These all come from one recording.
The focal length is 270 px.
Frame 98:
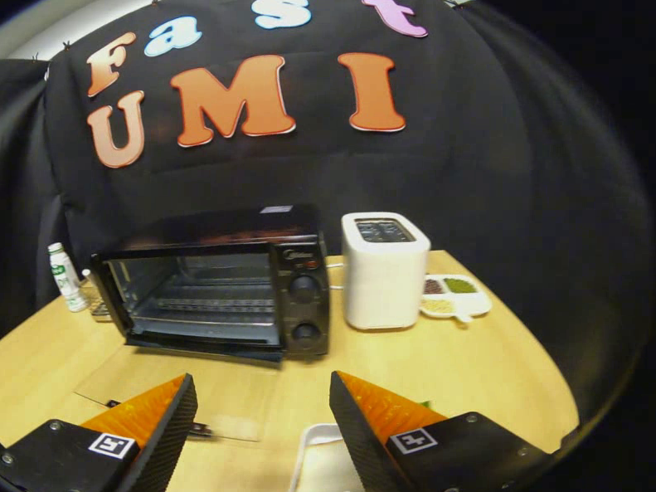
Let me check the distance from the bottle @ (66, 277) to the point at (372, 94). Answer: ~91.8 cm.
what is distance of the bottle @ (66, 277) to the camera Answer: ~38.4 cm.
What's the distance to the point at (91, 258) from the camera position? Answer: ~25.8 cm.
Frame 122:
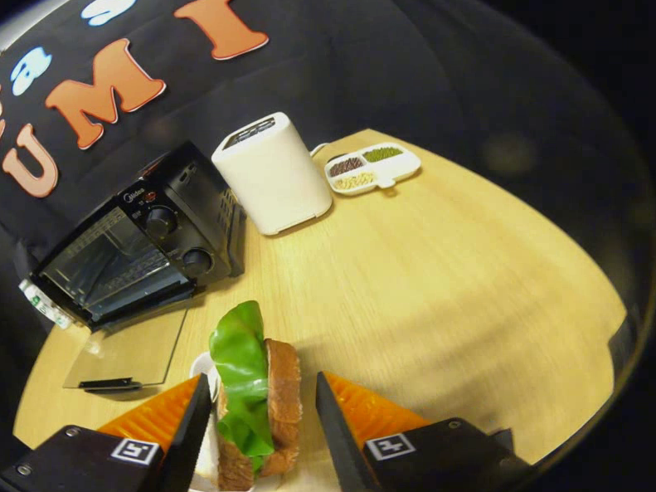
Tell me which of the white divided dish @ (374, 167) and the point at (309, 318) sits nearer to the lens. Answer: The point at (309, 318).
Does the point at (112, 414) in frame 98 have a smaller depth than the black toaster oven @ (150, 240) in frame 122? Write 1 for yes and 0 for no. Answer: 1
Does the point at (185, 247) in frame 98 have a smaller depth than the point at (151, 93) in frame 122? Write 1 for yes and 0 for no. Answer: 1
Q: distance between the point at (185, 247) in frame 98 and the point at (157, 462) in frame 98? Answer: ~25.6 cm.
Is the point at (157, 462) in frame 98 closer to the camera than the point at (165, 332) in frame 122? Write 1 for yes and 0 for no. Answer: 1
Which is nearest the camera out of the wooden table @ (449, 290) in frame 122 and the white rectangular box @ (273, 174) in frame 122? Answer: The wooden table.
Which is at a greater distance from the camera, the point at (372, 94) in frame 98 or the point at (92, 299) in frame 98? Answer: The point at (372, 94) in frame 98.
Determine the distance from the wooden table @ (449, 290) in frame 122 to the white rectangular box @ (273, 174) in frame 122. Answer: ~24.5 cm.
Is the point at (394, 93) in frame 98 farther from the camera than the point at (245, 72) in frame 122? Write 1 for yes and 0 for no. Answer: 1
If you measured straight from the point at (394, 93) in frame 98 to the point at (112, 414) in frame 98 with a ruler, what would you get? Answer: ~83.3 cm.
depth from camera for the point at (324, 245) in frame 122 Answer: ~32.6 cm.
